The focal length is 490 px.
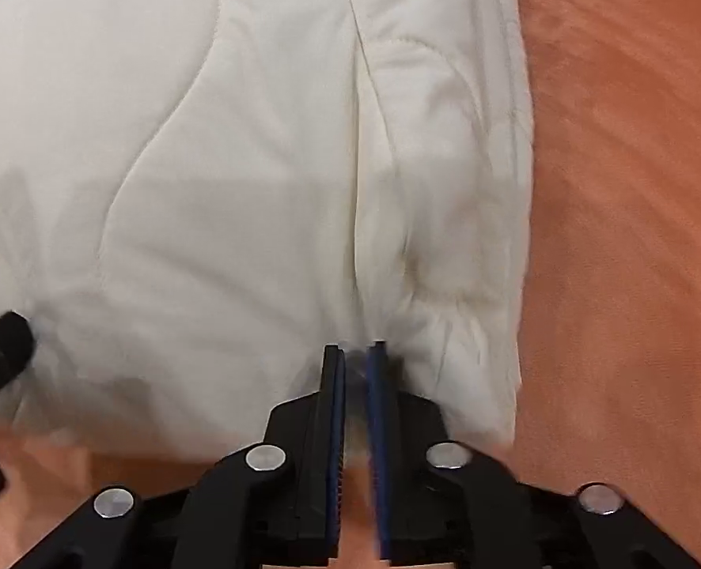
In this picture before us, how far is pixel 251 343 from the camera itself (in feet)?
0.383

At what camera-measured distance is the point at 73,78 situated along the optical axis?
119 millimetres

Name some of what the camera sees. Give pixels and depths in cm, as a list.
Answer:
- garment (195, 104): 11.2 cm

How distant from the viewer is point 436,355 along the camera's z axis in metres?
0.108

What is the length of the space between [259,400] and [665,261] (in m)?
0.150

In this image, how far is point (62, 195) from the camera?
0.118 metres

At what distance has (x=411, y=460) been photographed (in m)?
0.080

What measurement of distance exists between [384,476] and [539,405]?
0.090 m

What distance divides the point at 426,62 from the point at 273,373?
8.4cm

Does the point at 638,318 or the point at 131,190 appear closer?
the point at 131,190

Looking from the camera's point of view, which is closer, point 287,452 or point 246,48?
point 287,452

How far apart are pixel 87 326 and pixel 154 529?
0.072 metres

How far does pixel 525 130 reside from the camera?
0.470ft

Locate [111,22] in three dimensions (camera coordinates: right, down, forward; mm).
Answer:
(-72, -76, 119)

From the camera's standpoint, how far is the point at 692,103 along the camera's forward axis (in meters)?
0.182

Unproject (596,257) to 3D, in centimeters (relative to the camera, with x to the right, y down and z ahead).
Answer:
(9.0, -0.9, 16.4)

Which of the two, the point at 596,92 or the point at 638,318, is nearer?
the point at 638,318

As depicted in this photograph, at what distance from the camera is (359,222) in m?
0.109
